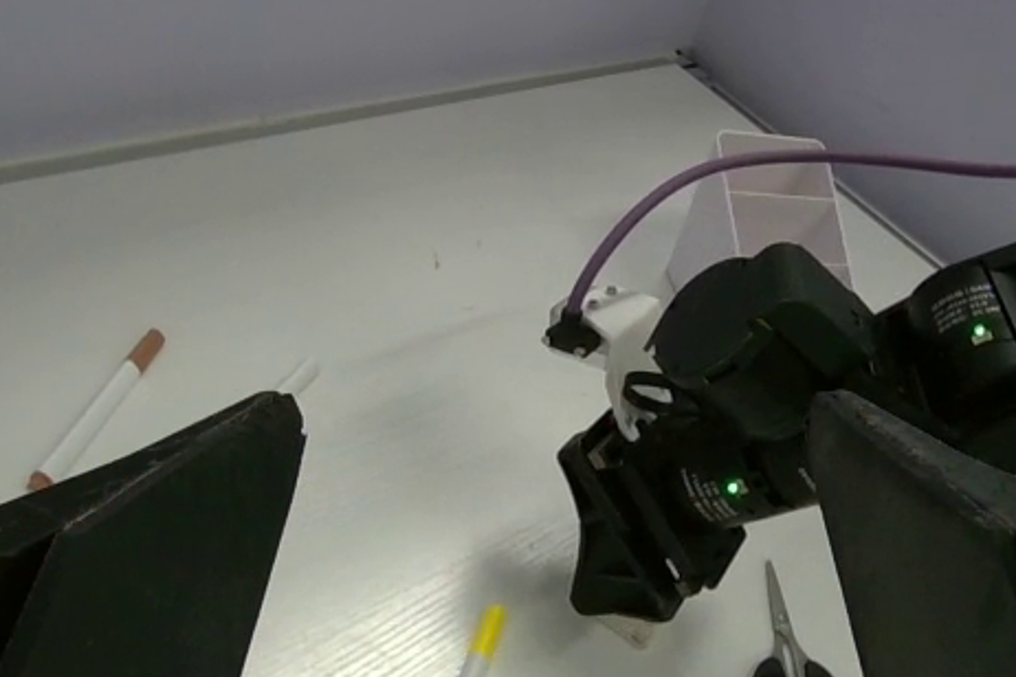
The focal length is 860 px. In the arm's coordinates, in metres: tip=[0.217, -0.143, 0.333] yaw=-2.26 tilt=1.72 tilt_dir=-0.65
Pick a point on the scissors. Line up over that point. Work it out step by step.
Scissors: at (786, 662)
Where the gripper would land: below the image
Error right in the image ~ 0.211 m
Error up in the image ~ 0.132 m
Image right, in the arm's axes = (cos(yaw), sin(yaw)) = (cos(-2.26), sin(-2.26)) = (-0.636, -0.772)
Image up, in the arm's axes = (-sin(yaw), cos(yaw)) = (0.772, -0.636)
Move = error right * image right + error up * image up = 0.211 * (-0.636, -0.772) + 0.132 * (0.772, -0.636) = (-0.032, -0.247) m
Target = tip + move = (0.217, -0.143) + (-0.032, -0.247) = (0.185, -0.390) m
Distance to move = sqrt((-0.032)**2 + (-0.247)**2) = 0.249 m
Lined up to begin with (within 0.02 m)? 0.249 >= 0.02, so no
